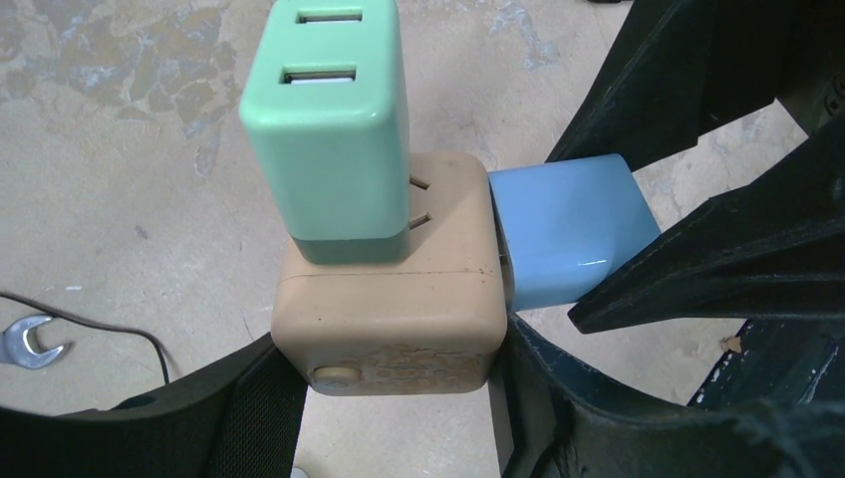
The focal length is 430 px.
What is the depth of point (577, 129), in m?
0.123
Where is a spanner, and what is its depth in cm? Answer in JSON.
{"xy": [22, 354], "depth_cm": 26.0}
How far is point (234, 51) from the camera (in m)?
0.288
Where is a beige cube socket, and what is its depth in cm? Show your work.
Position in the image: (389, 329)
Opposite edges: (281, 278), (500, 271)
Size in the image = √((500 - 281)² + (278 - 271)²) = 219 px
Real size ≈ 5.1 cm
Depth = focal length · real size / size in the image = 430 · 5.1 / 219 = 10.0 cm
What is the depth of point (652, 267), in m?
0.099
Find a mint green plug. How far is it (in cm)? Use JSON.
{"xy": [324, 100], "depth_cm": 6.7}
